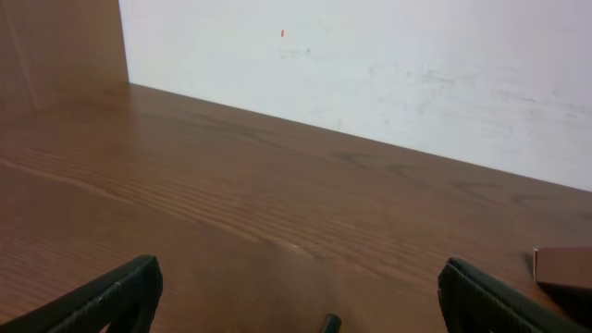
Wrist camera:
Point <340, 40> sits 21 in from the camera.
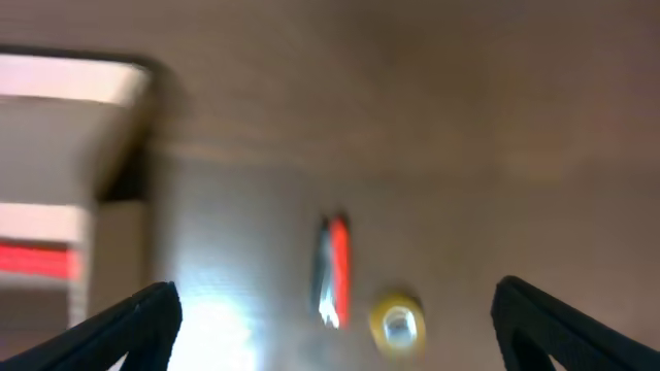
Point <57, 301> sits 13 in from the camera.
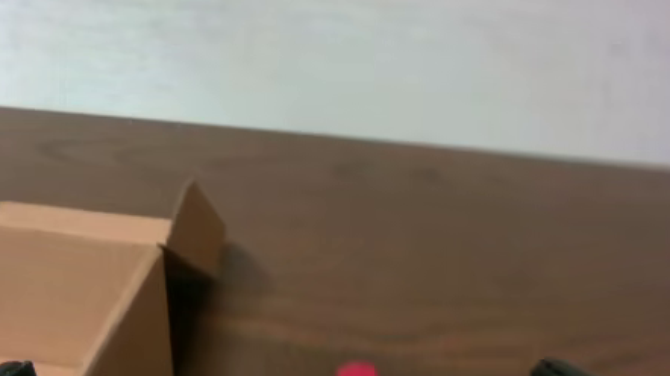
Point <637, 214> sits 21 in from the camera.
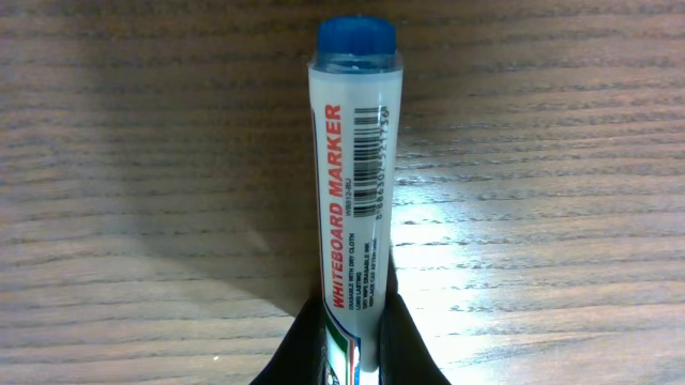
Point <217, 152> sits 3 in from the camera.
